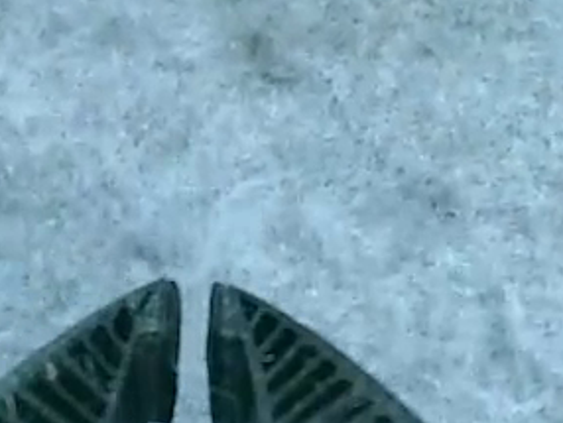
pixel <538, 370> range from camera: 6.7 inches
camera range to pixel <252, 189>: 6.7 inches
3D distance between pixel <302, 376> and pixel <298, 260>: 2.3 inches
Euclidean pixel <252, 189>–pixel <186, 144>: 0.6 inches
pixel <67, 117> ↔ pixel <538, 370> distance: 3.9 inches
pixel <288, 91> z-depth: 7.0 inches
